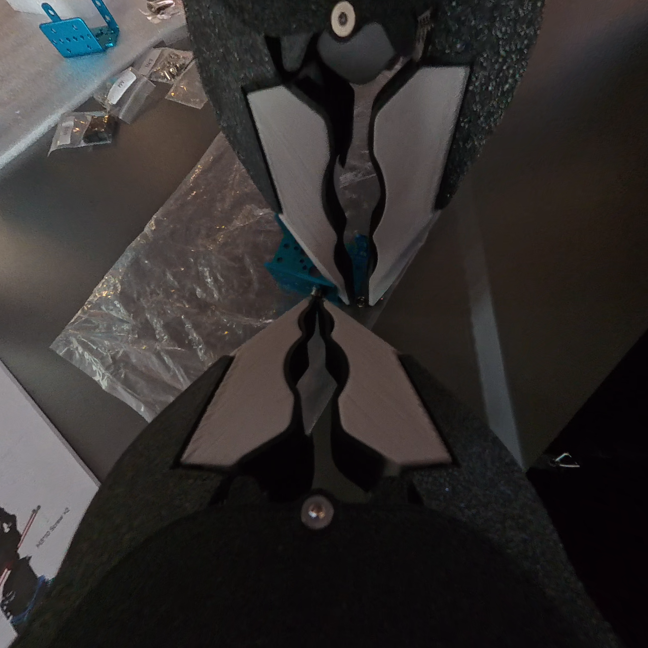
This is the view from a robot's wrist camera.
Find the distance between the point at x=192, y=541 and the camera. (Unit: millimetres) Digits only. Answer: 47
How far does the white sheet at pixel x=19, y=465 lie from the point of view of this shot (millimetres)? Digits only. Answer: 162
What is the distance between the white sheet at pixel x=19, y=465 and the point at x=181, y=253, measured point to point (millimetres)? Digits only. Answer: 155
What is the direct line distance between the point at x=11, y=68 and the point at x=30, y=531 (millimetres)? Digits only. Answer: 416
